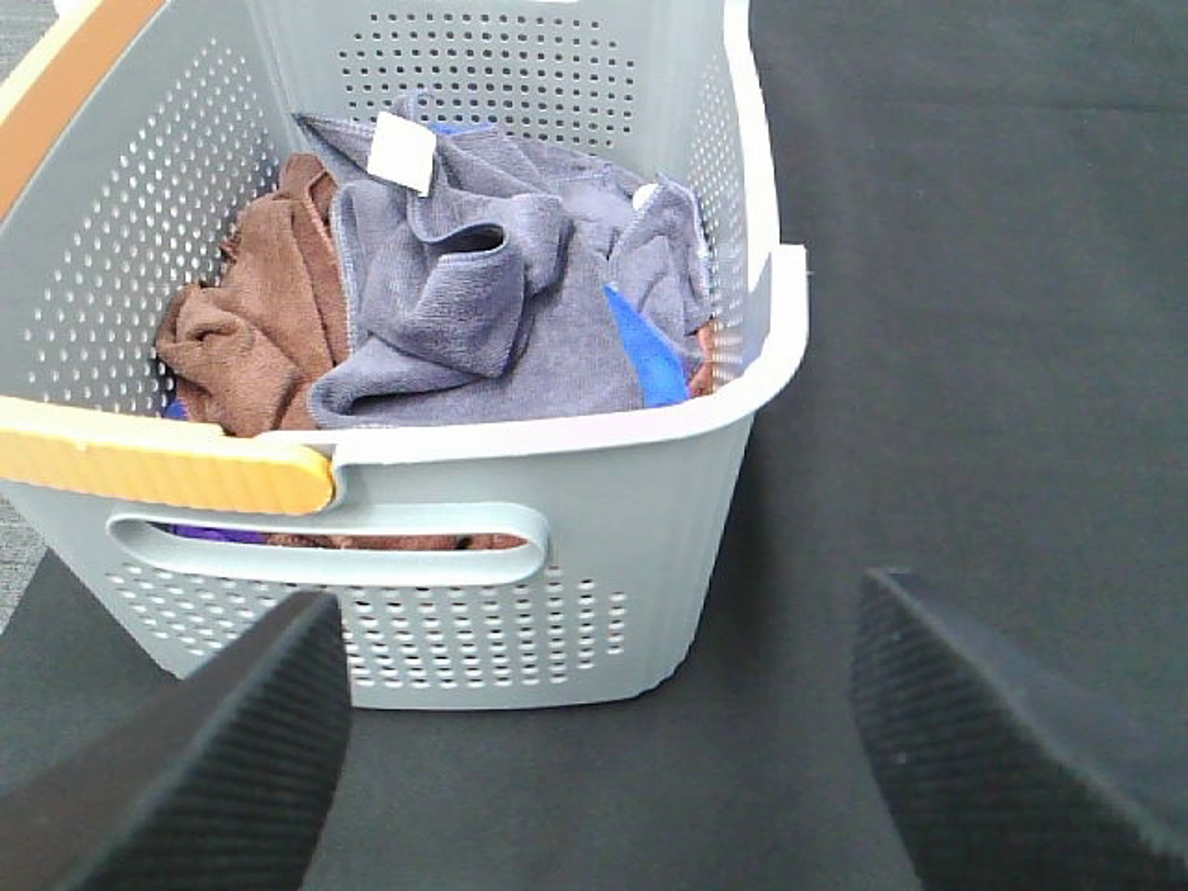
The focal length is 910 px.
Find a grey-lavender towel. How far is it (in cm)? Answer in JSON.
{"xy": [487, 299], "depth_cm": 36.6}
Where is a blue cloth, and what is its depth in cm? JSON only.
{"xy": [641, 342], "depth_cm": 43.1}
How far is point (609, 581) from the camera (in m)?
0.29
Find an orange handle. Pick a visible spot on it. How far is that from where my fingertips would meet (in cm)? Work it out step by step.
Where the fingertips would meet: pixel (589, 645), depth ≈ 12.1 cm
Orange handle: pixel (169, 474), depth ≈ 22.2 cm
Ahead = object depth − fingertip depth = 22.2 − 12.1 = 10.1 cm
Right of the fingertips ≈ -10.1 cm
Down from the fingertips ≈ -1.5 cm
Total distance = √(ahead² + right² + down²) = √(10.1² + (-10.1)² + (-1.5)²) = 14.4 cm
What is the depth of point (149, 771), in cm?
7.5
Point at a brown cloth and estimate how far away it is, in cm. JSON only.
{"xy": [251, 316], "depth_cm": 42.2}
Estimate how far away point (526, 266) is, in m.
0.41
